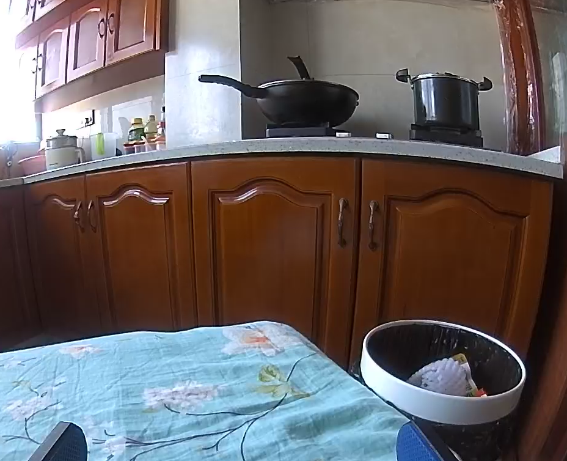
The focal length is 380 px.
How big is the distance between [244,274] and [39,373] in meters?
0.671

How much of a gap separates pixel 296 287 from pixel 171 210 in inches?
16.64

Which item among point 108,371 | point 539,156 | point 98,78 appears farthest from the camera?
point 98,78

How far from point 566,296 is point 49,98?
7.684 feet

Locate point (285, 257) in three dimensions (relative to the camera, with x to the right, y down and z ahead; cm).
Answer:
(0.5, 6.7, 95.1)

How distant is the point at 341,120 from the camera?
1.154 metres

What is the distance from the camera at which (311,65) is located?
1.419m

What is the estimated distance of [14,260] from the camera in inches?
50.62

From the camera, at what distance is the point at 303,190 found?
2.987 feet

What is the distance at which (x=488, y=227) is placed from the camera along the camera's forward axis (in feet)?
2.508

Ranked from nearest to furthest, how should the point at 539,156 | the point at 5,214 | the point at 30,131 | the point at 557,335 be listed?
the point at 557,335, the point at 539,156, the point at 5,214, the point at 30,131

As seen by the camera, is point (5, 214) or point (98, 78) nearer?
point (5, 214)

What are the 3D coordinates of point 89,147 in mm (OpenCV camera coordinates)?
(-861, -420, 1550)

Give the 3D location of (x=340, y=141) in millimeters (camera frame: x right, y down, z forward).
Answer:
(131, -206, 846)

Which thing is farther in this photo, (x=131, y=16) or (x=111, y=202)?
(x=131, y=16)

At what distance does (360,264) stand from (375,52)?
912mm

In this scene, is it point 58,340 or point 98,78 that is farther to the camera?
point 98,78

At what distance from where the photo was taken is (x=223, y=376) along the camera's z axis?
38.0 centimetres

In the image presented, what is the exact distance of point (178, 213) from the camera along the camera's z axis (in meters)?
1.054

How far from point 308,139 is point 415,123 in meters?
0.355

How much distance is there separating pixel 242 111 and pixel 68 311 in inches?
40.10

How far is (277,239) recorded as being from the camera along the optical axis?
37.51 inches

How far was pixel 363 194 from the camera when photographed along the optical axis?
86.1 cm
